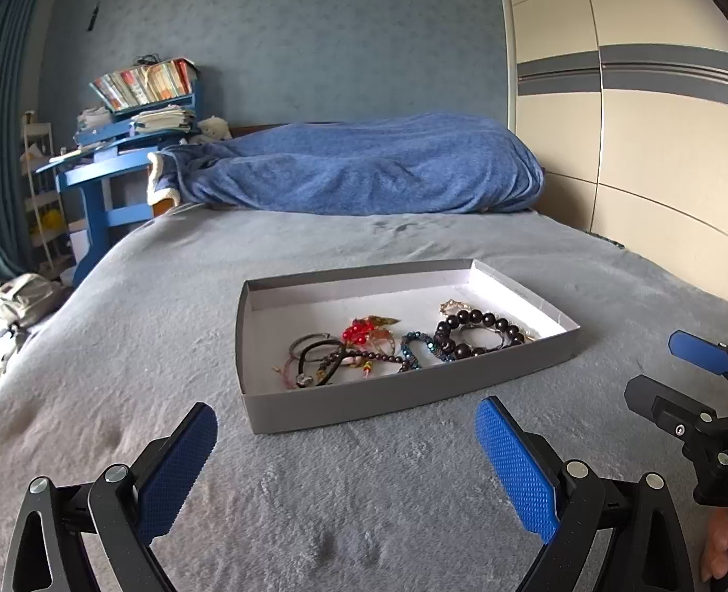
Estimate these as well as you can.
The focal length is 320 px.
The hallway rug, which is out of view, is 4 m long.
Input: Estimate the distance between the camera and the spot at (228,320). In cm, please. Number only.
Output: 32.2
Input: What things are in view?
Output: A shallow box of bracelets, a bed with a blue blanket, a blue desk with books and papers, a cream wardrobe, a bag and gripper fingers are in view.
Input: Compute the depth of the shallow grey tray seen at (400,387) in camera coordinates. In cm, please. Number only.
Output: 19.8
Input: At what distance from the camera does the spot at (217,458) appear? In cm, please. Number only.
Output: 16.5
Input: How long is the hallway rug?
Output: 4 m
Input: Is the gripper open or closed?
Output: The gripper is open.
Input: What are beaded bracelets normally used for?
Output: They are worn around the wrist as jewellery.
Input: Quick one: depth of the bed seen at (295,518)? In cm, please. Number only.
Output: 13.3
